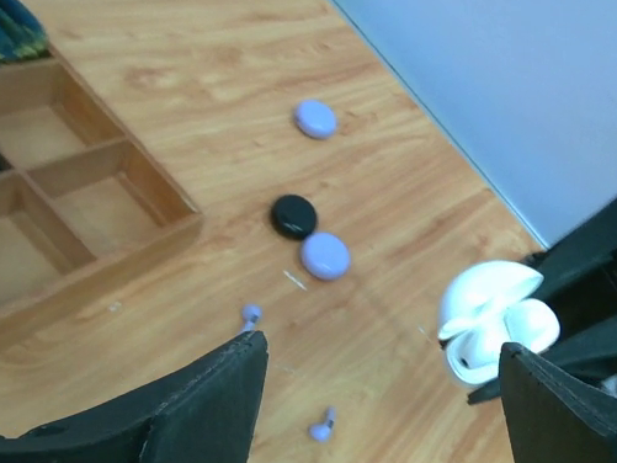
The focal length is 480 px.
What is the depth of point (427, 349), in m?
0.504
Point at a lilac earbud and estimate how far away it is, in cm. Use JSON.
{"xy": [319, 430], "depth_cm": 39.1}
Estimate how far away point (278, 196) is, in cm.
49.6
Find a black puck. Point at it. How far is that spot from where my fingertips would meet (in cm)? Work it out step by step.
Where the fingertips would meet: pixel (378, 346), depth ~ 14.9 cm
Black puck: pixel (294, 219), depth ~ 46.8 cm
Forward = object depth - fingertip depth = 46.8 - 14.9 = 31.9 cm
Right of the fingertips ~ -8.3 cm
Down from the fingertips ~ -8.3 cm
Distance = sqrt(forward**2 + right**2 + down**2) = sqrt(31.9**2 + (-8.3)**2 + (-8.3)**2) = 34.0 cm
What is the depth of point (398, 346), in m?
0.486
